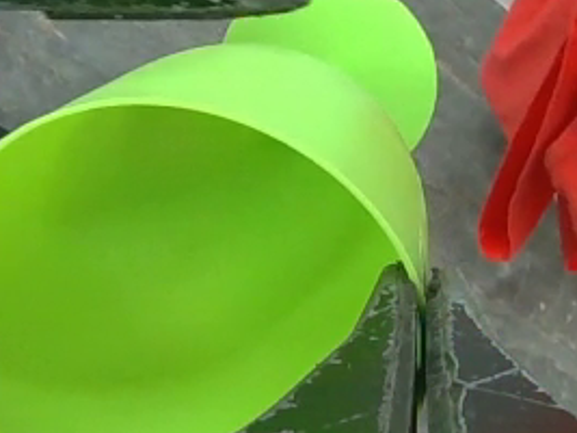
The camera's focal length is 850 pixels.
What is the distance between the camera and point (x=403, y=427)?
=> 8.1 cm
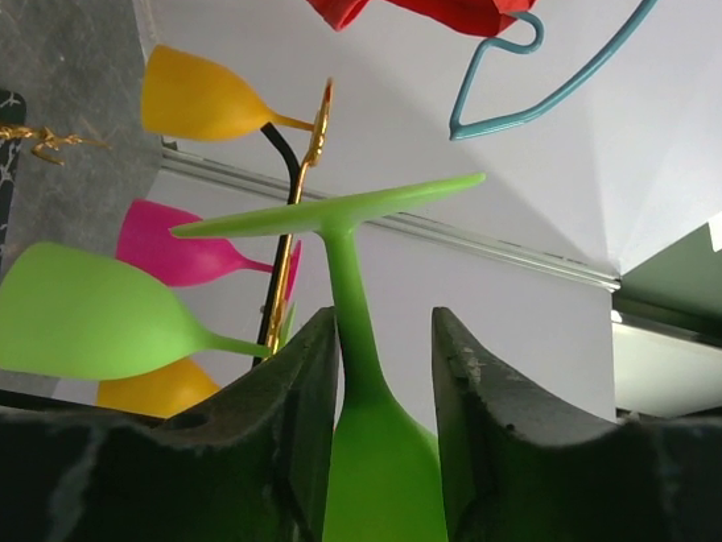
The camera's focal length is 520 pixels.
What is the distance between the camera and the bowl at (x=371, y=467)?
=> 12.4 cm
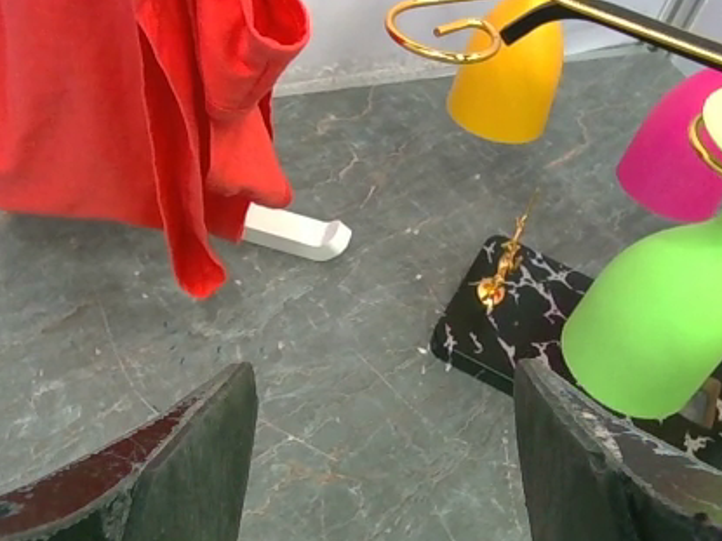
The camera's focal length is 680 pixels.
What is the distance between the camera and point (x=381, y=79)?
=> 75.1 cm
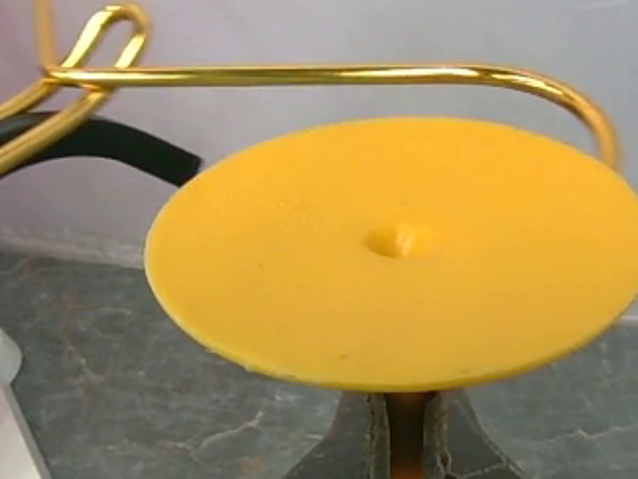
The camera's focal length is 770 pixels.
What is the distance between the camera and point (x=231, y=444)?
=> 44.0 cm
